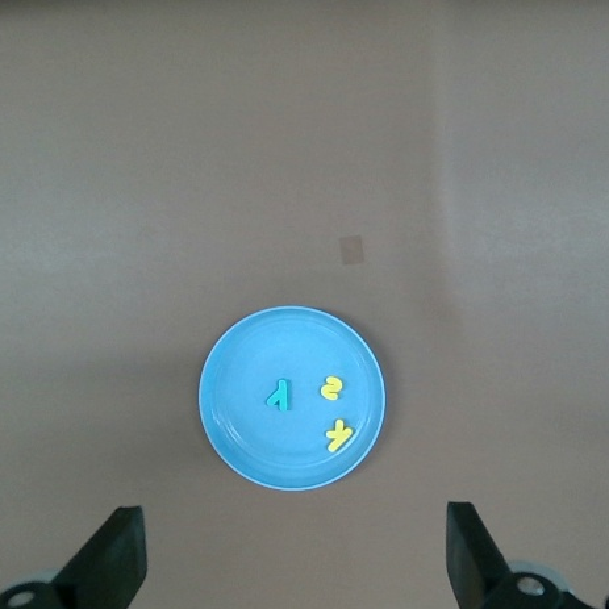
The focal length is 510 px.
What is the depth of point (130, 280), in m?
0.562
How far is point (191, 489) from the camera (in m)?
0.575
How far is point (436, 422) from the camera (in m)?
0.556
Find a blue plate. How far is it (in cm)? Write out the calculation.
Pixel: (268, 417)
Edges: (199, 398), (384, 398)
Apparent span = 384 − 199 = 185 px
Real span ≈ 19.8 cm
Distance = focal length × real span ÷ apparent span = 510 × 19.8 ÷ 185 = 54.6 cm
